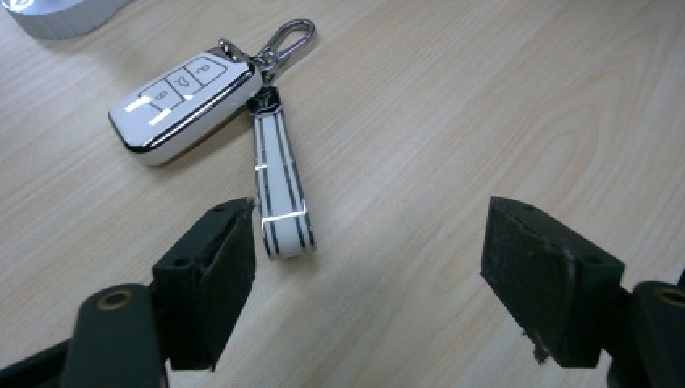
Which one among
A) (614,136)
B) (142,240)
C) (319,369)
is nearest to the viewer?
(319,369)

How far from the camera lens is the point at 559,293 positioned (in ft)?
0.224

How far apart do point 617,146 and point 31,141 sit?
28.2 cm

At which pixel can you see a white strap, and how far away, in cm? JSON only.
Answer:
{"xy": [278, 186], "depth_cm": 13.5}

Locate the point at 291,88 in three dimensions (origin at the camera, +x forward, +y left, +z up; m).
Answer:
(0.183, 0.027, 0.055)

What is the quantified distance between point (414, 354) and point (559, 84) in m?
0.156

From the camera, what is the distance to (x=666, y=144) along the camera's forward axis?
0.542ft

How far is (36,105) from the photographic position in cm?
17.9

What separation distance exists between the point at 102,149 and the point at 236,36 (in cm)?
9.4

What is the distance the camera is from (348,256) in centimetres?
14.2

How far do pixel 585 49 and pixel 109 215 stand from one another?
0.845ft

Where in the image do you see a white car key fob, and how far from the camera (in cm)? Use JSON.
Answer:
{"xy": [186, 97], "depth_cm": 15.5}

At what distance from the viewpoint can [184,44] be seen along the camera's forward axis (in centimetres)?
19.8

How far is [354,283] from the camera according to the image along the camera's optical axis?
137 mm

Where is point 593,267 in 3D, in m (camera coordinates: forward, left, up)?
(0.063, -0.046, -0.013)

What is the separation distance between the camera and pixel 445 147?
0.165 meters

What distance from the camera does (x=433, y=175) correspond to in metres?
0.159

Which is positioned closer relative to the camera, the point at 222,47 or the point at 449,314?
the point at 449,314

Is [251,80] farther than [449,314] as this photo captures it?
Yes
